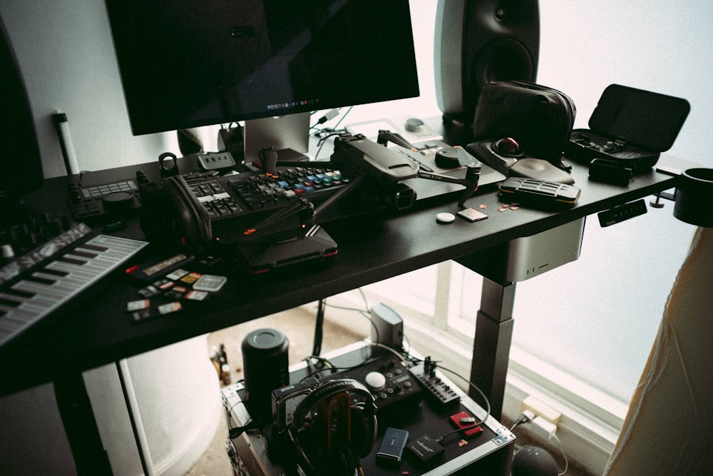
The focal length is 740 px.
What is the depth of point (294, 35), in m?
1.44
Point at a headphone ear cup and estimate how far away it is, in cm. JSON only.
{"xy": [187, 214], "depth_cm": 113.5}
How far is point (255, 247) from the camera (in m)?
1.18
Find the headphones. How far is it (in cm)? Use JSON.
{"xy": [174, 214], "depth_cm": 116.4}
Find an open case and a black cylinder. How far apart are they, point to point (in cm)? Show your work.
Open case: at (629, 127), depth ≈ 160.5 cm
Black cylinder: at (264, 370), depth ≈ 166.7 cm
Offset in the image plane ≈ 96.9 cm
Depth offset = 166.7 − 160.5 = 6.2 cm
Straight-line distance = √(offset in the image plane² + depth offset²) = √(96.9² + 6.2²) = 97.1 cm
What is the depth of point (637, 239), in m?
1.86
